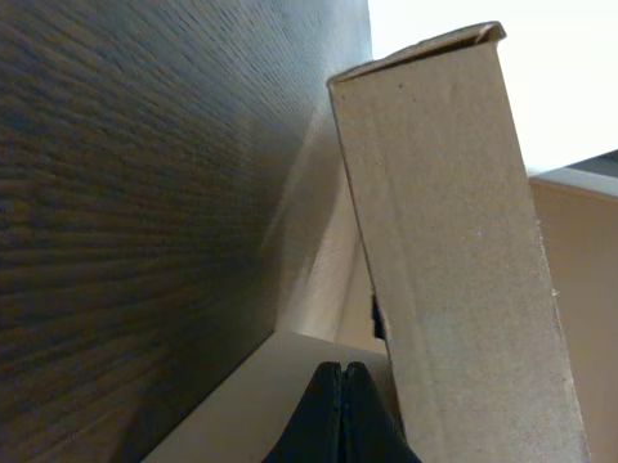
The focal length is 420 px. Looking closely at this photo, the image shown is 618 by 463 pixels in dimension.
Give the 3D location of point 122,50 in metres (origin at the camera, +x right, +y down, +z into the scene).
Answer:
(-0.040, -0.040, 0.095)

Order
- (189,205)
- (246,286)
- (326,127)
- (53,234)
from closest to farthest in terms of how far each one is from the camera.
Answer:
1. (53,234)
2. (189,205)
3. (246,286)
4. (326,127)

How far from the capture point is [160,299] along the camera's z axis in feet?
0.441

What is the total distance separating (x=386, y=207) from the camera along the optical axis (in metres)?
0.098

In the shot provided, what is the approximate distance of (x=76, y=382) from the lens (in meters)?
0.105

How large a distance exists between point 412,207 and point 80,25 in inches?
3.02

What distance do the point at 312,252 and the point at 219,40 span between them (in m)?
0.250

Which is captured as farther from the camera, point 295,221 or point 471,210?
point 295,221

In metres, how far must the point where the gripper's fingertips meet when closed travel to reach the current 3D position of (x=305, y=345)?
0.191

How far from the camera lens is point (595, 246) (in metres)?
0.942

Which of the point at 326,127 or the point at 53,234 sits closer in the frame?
the point at 53,234

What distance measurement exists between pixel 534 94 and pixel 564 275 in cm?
64.6

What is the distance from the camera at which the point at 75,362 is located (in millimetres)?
103

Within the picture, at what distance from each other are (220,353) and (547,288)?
15.0 centimetres

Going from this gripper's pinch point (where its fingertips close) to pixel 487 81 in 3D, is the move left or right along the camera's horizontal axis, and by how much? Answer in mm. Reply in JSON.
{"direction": "right", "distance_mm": 32}

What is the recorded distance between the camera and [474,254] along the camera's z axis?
95 millimetres

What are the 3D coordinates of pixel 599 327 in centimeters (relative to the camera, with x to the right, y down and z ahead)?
(69.9, 23.2, 94.1)

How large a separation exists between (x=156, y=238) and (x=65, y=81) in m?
0.052

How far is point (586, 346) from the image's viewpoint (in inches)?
37.34

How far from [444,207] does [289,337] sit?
0.703ft

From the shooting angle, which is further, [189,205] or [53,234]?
[189,205]

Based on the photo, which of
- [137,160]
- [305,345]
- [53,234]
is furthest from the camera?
[305,345]

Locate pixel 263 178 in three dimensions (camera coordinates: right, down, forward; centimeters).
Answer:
(-2.1, -2.5, 20.1)

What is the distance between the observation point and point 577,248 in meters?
0.950

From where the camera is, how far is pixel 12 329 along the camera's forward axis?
8.3 centimetres

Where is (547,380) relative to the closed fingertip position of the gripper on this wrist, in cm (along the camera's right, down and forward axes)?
(5.0, 0.2, 0.0)

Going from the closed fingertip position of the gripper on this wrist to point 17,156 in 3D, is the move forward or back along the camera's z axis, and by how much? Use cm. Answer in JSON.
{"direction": "back", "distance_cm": 1.8}
